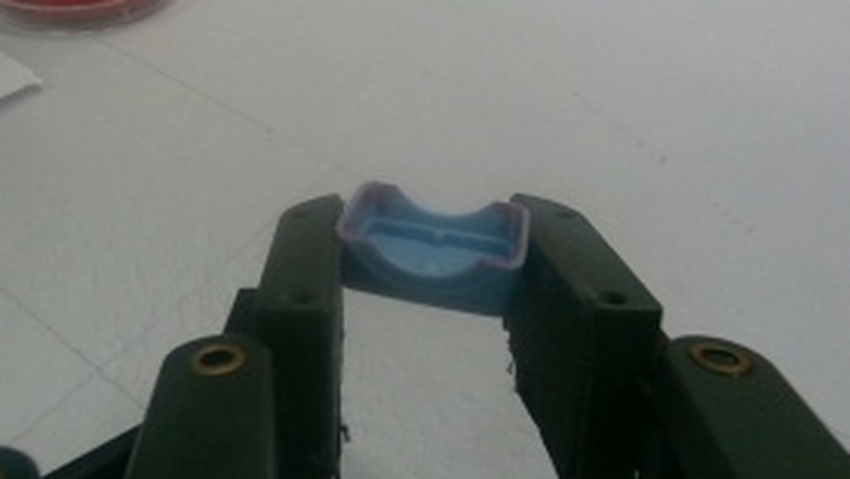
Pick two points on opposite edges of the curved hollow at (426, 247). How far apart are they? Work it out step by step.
True span ≈ 2.2 cm
Edges: (338, 234), (523, 263)
Span in the image = √((523 - 338)² + (263 - 234)²) = 187 px
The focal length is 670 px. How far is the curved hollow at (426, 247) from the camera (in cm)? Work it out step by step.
Distance = focal length × true span / span in the image = 670 × 2.2 / 187 = 7.9 cm
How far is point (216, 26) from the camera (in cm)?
26.3
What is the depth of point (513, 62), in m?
0.255
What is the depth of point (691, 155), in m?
0.223
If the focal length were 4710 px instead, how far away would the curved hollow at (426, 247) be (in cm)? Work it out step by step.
Distance = focal length × true span / span in the image = 4710 × 2.2 / 187 = 55.4 cm
